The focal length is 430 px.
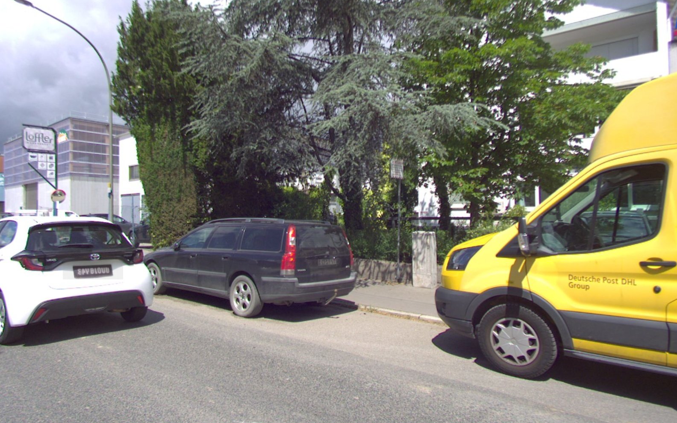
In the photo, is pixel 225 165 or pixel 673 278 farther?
pixel 225 165

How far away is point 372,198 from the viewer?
990 cm

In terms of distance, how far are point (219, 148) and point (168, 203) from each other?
354cm

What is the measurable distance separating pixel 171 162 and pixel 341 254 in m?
9.13

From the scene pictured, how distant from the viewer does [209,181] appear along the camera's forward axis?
13.5 metres

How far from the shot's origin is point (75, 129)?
47281 mm

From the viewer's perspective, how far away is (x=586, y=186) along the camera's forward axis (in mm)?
3998

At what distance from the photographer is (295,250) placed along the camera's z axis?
594 cm

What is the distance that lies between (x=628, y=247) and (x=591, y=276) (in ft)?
1.18

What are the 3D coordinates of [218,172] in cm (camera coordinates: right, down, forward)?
(-405, -125, 1396)

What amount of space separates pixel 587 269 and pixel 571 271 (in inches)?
4.9

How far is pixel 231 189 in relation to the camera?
14352 millimetres

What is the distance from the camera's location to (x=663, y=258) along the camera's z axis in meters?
3.56

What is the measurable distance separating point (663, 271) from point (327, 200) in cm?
1481

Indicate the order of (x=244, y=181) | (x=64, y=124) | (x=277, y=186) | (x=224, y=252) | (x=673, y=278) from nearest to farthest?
(x=673, y=278)
(x=224, y=252)
(x=244, y=181)
(x=277, y=186)
(x=64, y=124)

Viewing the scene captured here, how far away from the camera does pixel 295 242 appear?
19.8 feet

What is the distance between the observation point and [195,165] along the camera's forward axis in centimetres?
1283

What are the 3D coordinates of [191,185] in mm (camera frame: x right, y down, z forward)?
(-4692, -814, 13205)

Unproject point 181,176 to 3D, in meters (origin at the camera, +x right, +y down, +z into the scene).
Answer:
(-5.10, -1.10, 13.40)

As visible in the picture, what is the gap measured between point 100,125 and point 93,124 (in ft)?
2.83

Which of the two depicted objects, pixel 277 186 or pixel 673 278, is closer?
pixel 673 278

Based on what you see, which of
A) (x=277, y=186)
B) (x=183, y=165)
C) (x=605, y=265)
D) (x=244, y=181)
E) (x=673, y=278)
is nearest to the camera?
(x=673, y=278)
